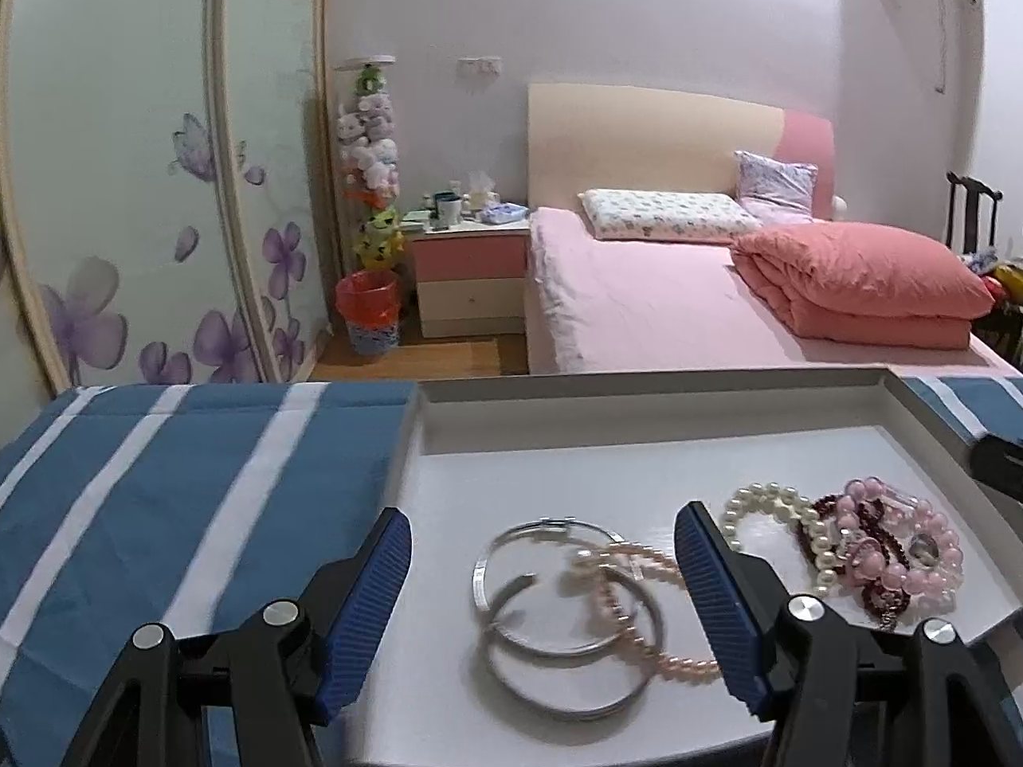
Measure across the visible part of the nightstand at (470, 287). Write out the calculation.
Physical size ≈ 45.9 cm
Opposite edges: (468, 220), (473, 335)
Size in the image = √((473 - 468)² + (335 - 220)²) = 115 px
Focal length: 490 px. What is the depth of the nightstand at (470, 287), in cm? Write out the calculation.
Distance = focal length · physical size / size in the image = 490 · 45.9 / 115 = 195.6 cm
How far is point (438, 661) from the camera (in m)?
0.16
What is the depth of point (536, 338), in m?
1.44
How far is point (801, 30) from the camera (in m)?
1.62
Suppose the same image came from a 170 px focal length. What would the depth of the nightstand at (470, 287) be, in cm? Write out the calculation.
Distance = focal length · physical size / size in the image = 170 · 45.9 / 115 = 67.9 cm
